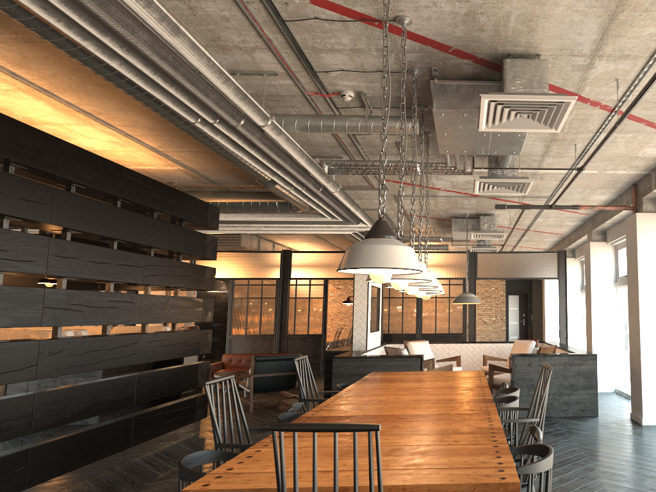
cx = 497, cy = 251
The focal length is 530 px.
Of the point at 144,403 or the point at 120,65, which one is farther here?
the point at 144,403

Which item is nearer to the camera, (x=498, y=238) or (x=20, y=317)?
(x=20, y=317)

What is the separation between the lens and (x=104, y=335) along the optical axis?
15.8 feet

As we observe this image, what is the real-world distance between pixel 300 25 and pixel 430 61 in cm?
86

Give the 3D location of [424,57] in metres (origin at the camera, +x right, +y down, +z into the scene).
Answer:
(-0.50, -1.31, 3.61)

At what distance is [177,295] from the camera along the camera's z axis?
606cm

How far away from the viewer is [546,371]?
141 inches

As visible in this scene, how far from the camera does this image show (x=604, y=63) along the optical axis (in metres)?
3.71

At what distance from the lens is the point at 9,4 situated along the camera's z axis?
245 cm

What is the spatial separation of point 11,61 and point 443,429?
3.86m

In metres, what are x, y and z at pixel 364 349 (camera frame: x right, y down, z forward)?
(-2.05, 1.52, 8.23)

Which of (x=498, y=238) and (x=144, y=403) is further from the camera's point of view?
(x=498, y=238)

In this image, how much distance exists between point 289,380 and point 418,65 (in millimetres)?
6007

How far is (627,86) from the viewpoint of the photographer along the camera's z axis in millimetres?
4086

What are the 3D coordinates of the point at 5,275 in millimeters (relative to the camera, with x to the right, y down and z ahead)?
(-5818, 289, 6308)

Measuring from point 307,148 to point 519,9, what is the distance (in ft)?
10.8

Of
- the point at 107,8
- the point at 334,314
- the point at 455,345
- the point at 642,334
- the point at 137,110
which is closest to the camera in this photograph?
the point at 107,8

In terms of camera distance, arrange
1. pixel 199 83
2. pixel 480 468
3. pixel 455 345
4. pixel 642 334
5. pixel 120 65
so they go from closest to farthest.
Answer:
pixel 480 468 → pixel 120 65 → pixel 199 83 → pixel 642 334 → pixel 455 345

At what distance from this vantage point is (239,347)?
12.0 m

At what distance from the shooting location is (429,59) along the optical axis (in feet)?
11.9

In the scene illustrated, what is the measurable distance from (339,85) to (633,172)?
384 centimetres

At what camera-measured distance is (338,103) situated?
4.38m

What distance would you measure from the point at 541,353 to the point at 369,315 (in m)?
2.86
